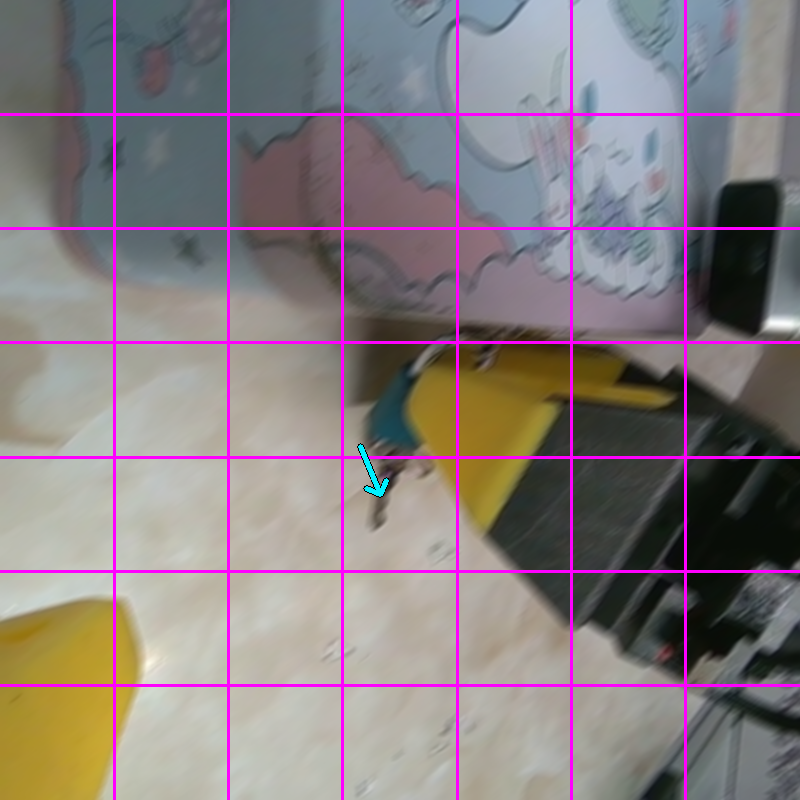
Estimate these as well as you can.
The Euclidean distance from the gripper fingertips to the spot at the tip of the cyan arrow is 12 centimetres.
